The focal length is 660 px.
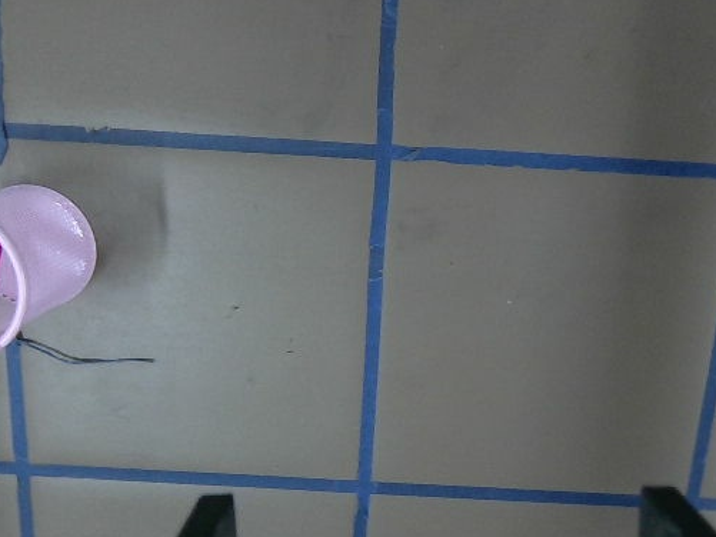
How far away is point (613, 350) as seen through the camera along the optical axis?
1.485 feet

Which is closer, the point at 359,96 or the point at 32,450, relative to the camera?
the point at 359,96

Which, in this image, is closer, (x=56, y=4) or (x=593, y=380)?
(x=56, y=4)

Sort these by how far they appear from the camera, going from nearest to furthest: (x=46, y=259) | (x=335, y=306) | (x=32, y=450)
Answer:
(x=46, y=259), (x=335, y=306), (x=32, y=450)

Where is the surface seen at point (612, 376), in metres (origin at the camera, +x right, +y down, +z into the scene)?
(0.177, 0.075, 0.457)

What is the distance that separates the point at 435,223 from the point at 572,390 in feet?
0.50

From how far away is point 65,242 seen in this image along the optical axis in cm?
41.5

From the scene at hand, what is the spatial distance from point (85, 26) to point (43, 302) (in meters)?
0.17

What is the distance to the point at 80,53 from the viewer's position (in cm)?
42.3

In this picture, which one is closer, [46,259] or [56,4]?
[46,259]

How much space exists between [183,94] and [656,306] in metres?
0.34

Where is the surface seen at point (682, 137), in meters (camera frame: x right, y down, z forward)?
(0.208, -0.084, 0.419)

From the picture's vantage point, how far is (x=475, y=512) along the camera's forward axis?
48.5cm

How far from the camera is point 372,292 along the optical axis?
450 millimetres

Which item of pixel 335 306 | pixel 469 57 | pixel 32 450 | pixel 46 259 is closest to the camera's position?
pixel 46 259

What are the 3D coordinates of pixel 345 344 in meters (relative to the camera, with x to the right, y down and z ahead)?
(-0.009, 0.053, 0.460)

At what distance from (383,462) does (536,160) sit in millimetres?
237

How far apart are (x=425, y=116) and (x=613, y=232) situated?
0.15 meters

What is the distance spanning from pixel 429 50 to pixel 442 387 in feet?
0.74

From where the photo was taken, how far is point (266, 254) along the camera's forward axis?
447 millimetres

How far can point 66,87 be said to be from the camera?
1.403 ft

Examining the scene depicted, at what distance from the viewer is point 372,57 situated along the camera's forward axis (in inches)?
16.37

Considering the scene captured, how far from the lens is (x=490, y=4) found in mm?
406
